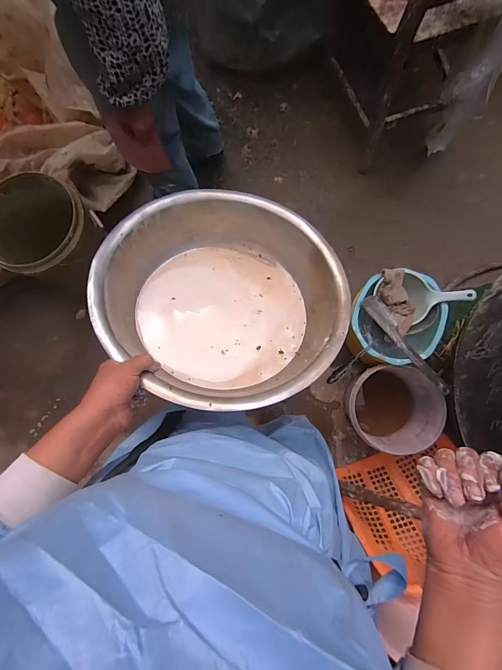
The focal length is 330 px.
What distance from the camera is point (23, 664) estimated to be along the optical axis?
0.443 ft

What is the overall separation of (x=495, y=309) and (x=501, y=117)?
108.0cm

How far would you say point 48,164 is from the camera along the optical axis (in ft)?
3.902

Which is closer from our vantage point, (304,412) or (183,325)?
(183,325)

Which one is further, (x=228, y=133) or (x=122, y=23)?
(x=228, y=133)

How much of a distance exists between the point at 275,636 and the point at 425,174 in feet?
4.893

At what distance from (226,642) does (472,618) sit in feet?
0.717

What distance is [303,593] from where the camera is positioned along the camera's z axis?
0.184 metres

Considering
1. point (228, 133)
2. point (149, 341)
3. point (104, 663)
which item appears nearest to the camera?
point (104, 663)

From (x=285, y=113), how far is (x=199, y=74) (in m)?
0.398

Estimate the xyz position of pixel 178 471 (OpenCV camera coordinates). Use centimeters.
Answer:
(-6.6, 12.4, 30.3)

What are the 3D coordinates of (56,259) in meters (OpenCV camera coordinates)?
(-0.588, -0.227, 1.014)

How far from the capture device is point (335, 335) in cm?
46.5

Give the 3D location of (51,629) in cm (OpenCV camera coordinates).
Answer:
(-8.8, 13.0, 14.8)

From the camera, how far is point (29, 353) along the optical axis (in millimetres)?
1306

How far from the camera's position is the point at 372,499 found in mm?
945

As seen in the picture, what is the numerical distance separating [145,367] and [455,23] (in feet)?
3.842

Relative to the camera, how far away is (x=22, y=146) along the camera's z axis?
1144mm

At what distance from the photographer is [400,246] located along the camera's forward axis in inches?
50.35

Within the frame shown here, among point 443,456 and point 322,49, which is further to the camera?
point 322,49

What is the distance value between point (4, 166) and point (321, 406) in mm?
1349

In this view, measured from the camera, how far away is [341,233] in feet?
4.394

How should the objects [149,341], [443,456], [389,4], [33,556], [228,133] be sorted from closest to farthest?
[33,556]
[443,456]
[149,341]
[389,4]
[228,133]
